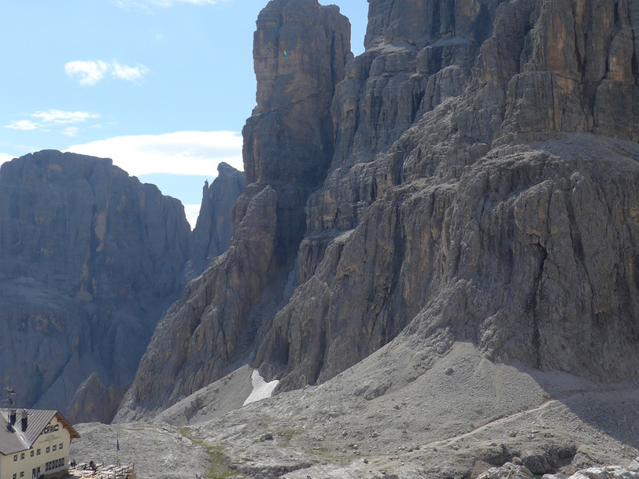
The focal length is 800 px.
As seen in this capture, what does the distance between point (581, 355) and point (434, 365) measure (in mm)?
14061

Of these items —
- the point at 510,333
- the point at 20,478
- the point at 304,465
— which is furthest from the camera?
the point at 510,333

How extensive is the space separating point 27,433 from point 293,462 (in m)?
21.6

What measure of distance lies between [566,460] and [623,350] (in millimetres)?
18325

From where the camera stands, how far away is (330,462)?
66.6 meters

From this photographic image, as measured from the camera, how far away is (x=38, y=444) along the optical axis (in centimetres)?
5716

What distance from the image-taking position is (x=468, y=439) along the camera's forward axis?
65.3 metres

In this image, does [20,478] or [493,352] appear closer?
[20,478]

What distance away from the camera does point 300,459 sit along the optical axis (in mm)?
68049

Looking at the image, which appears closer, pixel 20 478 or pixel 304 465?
pixel 20 478

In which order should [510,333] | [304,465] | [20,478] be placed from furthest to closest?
[510,333] → [304,465] → [20,478]

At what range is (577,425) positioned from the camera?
219 ft

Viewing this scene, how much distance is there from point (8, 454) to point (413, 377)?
132ft

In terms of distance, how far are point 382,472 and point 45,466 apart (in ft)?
78.9

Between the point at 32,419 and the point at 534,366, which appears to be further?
the point at 534,366

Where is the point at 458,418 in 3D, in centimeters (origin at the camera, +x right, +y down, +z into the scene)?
(1203, 1548, 7001)

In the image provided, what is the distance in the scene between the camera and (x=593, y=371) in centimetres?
7420

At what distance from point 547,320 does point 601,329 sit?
5219 mm

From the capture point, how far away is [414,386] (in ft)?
256

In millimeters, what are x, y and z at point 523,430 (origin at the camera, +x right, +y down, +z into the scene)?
(16768, 15665, 66409)

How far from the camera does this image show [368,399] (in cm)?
8046

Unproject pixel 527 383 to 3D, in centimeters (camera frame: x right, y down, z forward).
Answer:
(1875, 1295, 7258)

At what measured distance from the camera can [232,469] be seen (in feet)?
229
